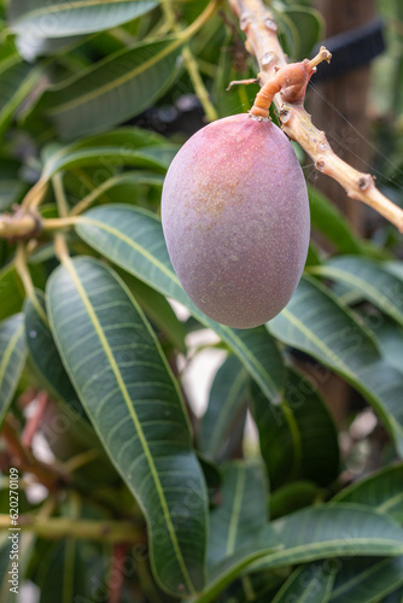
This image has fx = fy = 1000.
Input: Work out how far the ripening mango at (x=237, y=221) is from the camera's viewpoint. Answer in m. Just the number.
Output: 0.480
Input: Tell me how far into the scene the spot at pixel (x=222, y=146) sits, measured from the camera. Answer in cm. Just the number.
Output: 49.0
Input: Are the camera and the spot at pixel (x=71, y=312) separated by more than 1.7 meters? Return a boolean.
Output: False
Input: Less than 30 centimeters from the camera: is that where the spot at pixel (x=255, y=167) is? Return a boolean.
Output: False
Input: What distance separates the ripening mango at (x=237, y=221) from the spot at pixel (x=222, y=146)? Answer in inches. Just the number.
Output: 1.5
